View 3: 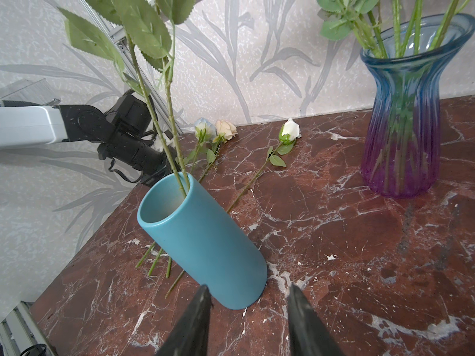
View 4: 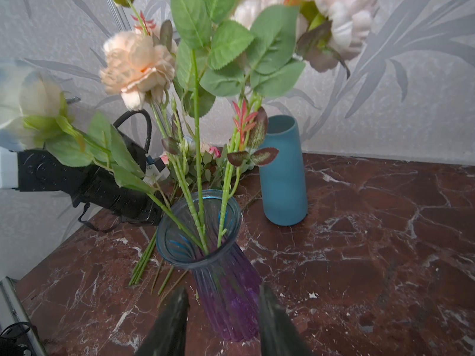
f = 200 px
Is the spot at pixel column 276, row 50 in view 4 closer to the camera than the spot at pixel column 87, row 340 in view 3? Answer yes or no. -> yes
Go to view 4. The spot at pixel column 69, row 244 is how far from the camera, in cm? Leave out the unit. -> 57.7
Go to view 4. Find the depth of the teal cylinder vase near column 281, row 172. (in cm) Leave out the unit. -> 38.2
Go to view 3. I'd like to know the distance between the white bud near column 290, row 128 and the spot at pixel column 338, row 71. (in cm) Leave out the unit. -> 19.1
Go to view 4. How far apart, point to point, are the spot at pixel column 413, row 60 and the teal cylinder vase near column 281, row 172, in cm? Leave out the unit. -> 37.6
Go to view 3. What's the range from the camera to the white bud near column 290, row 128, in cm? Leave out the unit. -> 52.1
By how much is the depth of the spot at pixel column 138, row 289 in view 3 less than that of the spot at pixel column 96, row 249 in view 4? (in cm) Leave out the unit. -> 9.6
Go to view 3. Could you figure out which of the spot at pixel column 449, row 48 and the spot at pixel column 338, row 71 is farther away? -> spot at pixel column 338, row 71
